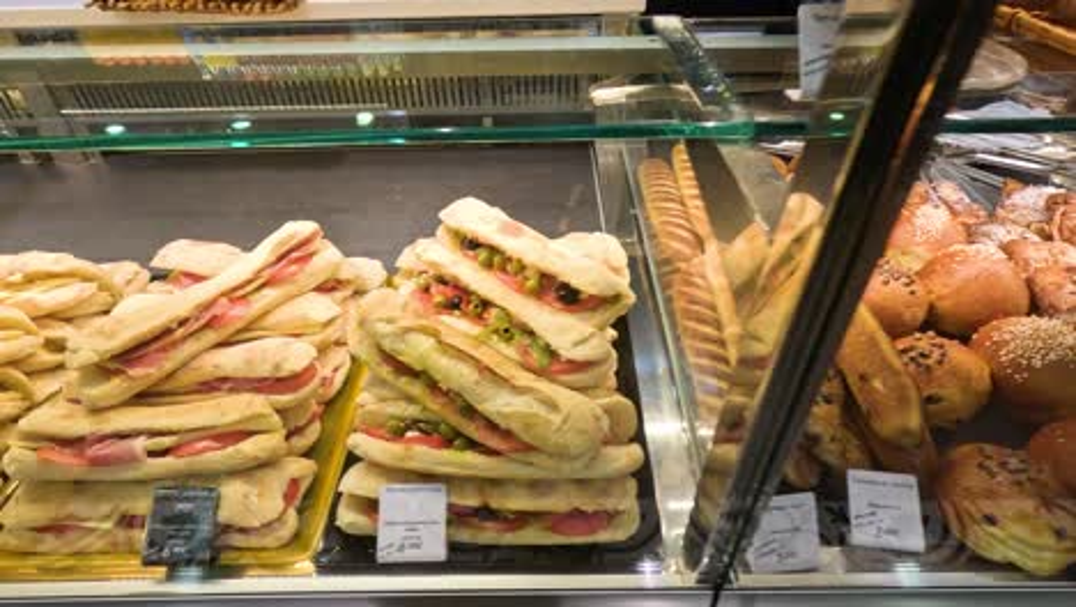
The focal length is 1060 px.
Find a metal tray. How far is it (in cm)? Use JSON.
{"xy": [518, 555], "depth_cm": 80.7}
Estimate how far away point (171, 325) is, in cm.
81.0
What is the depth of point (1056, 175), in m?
1.078
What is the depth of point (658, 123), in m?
0.701
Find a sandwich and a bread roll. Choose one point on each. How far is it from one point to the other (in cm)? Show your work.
Sandwich: at (504, 506), depth: about 80.3 cm
Bread roll: at (879, 382), depth: about 81.9 cm
Offset in the image plane: about 30.2 cm
Depth offset = 81.9 - 80.3 = 1.6 cm
Straight-line distance = sqrt(offset in the image plane^2 + depth offset^2) = sqrt(30.2^2 + 1.6^2) = 30.2 cm
